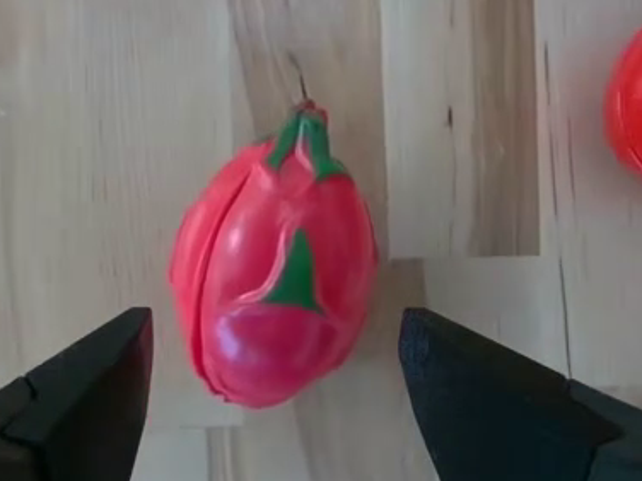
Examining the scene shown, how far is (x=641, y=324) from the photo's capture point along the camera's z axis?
0.167 meters

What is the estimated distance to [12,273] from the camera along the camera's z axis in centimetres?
14.2

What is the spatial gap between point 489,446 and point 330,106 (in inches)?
3.91

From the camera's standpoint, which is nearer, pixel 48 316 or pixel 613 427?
pixel 613 427

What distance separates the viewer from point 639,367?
168 mm

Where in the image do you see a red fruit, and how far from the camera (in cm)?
(270, 283), 11.1 cm

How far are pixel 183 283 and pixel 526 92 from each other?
0.354 feet

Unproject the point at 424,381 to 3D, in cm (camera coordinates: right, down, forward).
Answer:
(1.8, 2.5, 10.1)

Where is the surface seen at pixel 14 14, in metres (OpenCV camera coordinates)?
(-0.084, -0.062, 0.140)

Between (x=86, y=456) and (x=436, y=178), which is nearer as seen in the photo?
(x=86, y=456)

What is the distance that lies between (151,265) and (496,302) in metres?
0.096

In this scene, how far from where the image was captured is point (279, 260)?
111mm

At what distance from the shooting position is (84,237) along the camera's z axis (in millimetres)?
145

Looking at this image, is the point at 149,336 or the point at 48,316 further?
the point at 48,316

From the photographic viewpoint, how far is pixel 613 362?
167 mm

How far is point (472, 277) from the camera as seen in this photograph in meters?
0.160

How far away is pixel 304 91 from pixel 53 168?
7.2 cm

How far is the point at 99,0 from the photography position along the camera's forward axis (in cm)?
14.3
